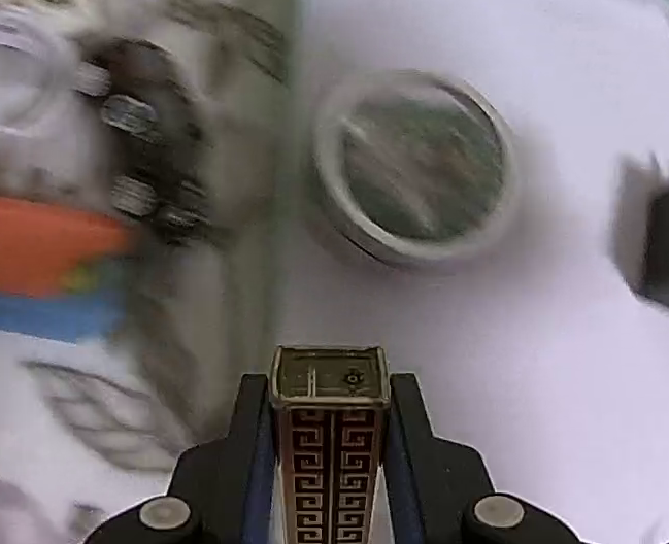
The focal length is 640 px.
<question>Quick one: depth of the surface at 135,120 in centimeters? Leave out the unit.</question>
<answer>18.3</answer>
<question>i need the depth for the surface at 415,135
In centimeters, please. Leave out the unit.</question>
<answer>20.6</answer>
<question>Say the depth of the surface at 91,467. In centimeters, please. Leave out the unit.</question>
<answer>18.6</answer>
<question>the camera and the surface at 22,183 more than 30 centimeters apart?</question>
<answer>No</answer>
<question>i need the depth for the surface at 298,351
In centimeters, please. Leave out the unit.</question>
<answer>11.9</answer>
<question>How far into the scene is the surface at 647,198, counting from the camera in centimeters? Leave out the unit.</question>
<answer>26.2</answer>
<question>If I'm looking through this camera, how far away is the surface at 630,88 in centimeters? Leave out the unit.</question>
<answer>27.5</answer>
